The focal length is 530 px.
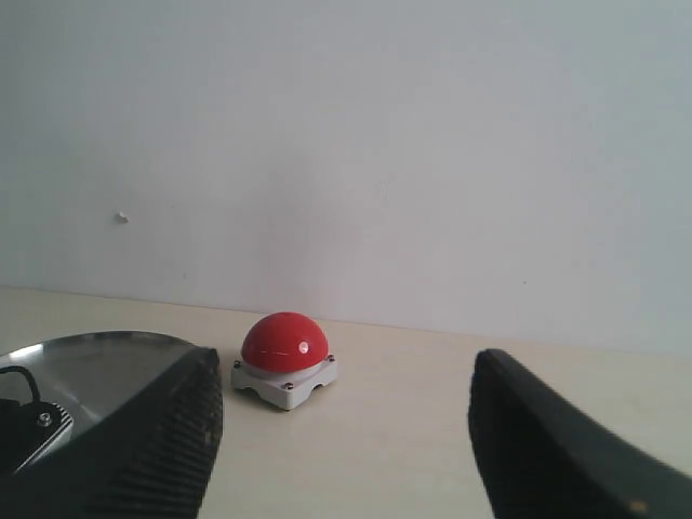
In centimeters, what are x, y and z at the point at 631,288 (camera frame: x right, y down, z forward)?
(34.1, 5.8, 63.7)

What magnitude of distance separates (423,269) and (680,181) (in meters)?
0.302

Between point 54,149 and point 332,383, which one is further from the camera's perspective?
point 54,149

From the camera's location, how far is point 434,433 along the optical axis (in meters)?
0.494

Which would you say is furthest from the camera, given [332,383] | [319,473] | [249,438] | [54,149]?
[54,149]

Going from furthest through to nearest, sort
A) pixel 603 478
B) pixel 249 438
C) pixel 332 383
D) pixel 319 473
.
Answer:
pixel 332 383, pixel 249 438, pixel 319 473, pixel 603 478

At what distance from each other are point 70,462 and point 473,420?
8.0 cm

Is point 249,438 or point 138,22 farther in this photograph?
point 138,22

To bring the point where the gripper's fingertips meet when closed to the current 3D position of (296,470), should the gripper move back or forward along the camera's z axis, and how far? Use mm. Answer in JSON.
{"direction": "forward", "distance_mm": 322}

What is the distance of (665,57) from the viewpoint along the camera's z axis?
0.561m

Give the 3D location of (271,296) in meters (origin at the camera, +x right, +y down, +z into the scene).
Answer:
(-0.100, 0.080, 0.737)

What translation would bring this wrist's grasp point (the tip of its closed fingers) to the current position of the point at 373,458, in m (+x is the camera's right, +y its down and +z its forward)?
(0.023, 0.154, 0.338)

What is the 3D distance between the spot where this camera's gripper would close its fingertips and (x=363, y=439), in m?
0.392

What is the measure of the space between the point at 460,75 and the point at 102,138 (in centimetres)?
47.0

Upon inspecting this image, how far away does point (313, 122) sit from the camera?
0.653 m

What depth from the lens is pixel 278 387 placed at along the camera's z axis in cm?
51.6

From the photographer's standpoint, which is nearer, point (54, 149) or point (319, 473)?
point (319, 473)

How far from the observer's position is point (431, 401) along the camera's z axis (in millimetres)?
543

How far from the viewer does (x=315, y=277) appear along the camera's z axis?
71.5 centimetres

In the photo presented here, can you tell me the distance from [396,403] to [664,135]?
0.407 meters

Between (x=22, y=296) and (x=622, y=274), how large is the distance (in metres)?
0.808

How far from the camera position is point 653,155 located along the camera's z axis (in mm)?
590

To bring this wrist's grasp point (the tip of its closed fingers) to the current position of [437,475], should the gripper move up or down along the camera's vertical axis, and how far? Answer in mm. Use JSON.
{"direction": "down", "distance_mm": 160}

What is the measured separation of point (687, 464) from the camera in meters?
0.466

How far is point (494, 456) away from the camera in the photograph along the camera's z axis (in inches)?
4.10

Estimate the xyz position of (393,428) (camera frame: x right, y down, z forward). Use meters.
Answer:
(0.045, 0.177, 0.500)

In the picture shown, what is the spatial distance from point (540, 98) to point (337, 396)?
391mm
